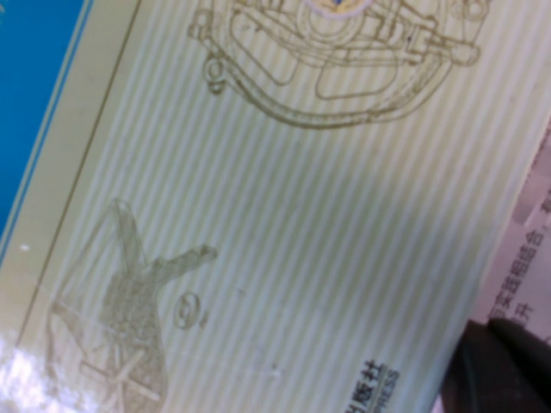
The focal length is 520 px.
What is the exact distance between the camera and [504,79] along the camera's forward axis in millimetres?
105

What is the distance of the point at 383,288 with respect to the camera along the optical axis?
112mm

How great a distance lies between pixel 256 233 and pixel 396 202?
3.2 centimetres

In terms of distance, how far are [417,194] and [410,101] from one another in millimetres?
20

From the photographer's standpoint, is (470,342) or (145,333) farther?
(145,333)

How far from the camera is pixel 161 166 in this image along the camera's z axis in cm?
12.5

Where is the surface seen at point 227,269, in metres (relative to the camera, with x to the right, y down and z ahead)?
(-0.011, 0.012, 0.121)

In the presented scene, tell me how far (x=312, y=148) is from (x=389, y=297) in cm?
3.6

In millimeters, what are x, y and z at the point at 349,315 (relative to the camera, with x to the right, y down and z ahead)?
(17, 21, 114)

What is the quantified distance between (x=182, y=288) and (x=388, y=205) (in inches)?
2.04

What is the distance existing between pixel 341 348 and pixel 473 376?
29mm

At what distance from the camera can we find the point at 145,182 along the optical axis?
12.7 cm

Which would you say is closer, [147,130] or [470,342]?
[470,342]

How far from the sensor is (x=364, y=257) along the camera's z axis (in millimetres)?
113

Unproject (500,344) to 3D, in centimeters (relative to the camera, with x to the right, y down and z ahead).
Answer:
(4.4, 2.4, 10.1)

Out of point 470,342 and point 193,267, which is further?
point 193,267

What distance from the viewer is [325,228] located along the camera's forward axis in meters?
0.115

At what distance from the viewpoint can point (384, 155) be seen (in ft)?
0.366

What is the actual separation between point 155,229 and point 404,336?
0.062m

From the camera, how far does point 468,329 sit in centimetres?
10.9

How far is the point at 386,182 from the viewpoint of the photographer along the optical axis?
111 mm
